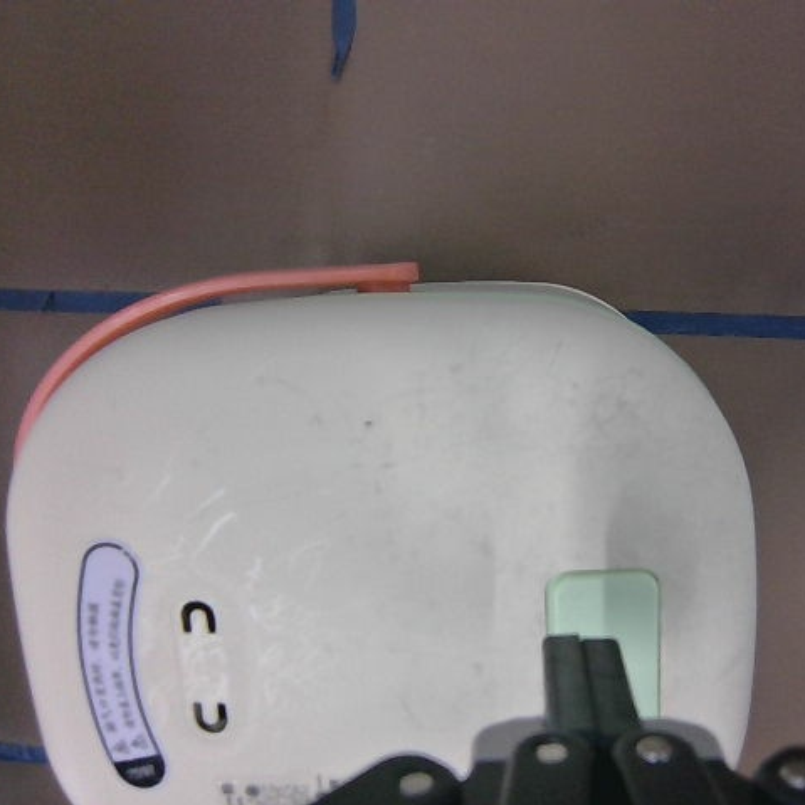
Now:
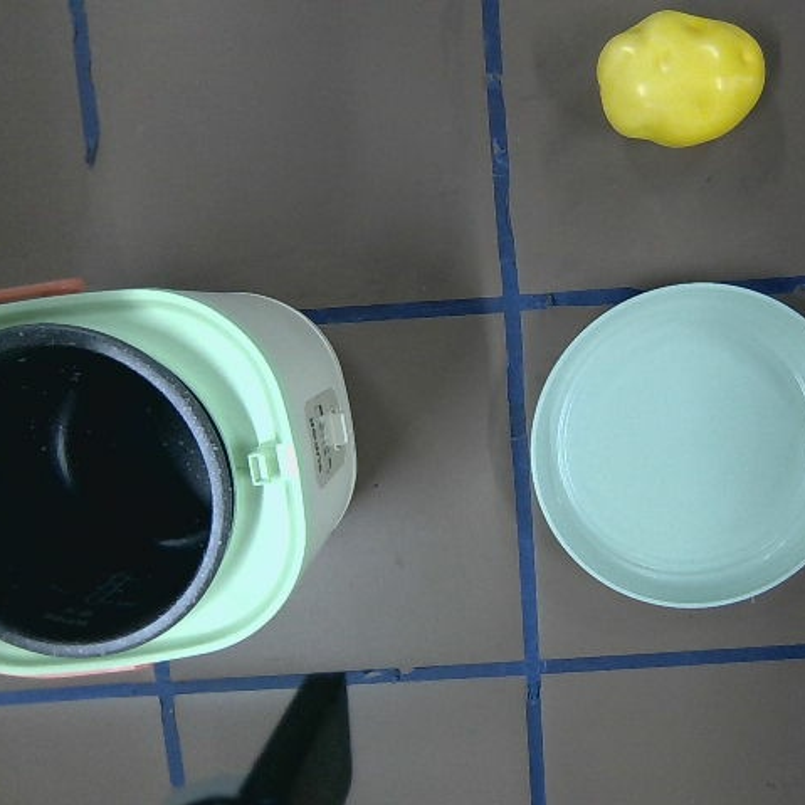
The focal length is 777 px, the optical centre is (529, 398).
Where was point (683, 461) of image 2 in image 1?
out of view
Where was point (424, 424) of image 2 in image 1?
hidden
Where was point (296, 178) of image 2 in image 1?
[623, 125]
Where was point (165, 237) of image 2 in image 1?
[427, 190]
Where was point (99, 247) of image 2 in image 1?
[334, 195]
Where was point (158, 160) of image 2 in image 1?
[432, 79]
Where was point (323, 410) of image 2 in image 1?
hidden
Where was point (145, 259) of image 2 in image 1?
[395, 217]
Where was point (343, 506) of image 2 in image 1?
hidden
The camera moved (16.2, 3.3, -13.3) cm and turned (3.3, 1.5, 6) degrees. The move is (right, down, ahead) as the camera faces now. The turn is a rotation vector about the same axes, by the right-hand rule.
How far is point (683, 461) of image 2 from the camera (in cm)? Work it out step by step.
Same point in image 1: out of view, so can't triangulate
Depth by eye: about 49.0 cm
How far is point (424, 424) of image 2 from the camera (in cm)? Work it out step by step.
Same point in image 1: hidden, so can't triangulate
Depth by eye: about 49.6 cm
